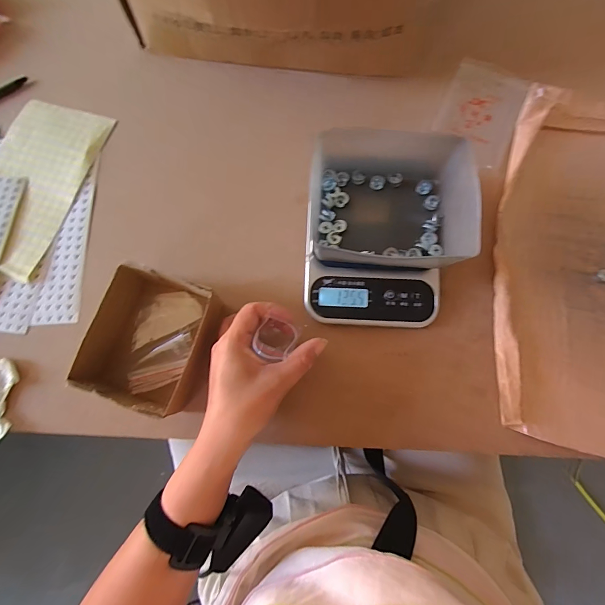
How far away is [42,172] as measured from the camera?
0.410 m

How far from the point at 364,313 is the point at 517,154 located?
11.11 inches

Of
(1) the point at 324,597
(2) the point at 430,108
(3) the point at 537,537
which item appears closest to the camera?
(1) the point at 324,597

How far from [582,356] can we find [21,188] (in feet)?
2.265

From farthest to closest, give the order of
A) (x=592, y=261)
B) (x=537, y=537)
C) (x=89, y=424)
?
(x=537, y=537), (x=592, y=261), (x=89, y=424)

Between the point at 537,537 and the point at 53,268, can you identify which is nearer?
the point at 53,268

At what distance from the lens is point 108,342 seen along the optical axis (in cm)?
35.4

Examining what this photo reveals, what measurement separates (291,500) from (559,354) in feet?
1.112

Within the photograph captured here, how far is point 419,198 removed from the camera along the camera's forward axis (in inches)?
14.94

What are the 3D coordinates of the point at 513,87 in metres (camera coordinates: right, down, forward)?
(0.288, -0.295, 0.456)

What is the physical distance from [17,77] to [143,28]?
18.2cm

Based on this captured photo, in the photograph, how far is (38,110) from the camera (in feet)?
1.448

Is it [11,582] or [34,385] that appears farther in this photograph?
[11,582]

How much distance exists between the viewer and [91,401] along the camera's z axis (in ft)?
1.213

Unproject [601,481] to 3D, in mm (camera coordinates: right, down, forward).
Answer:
(937, 558, 1116)

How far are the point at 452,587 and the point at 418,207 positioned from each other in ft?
1.192

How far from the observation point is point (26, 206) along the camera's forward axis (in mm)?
410

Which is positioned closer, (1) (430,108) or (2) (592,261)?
(2) (592,261)

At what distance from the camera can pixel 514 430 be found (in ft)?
1.162

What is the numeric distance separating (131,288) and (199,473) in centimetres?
20.3

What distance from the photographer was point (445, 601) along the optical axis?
23.0 centimetres

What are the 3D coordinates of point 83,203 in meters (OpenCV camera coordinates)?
(-0.273, -0.125, 0.413)

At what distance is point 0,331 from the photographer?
380 millimetres
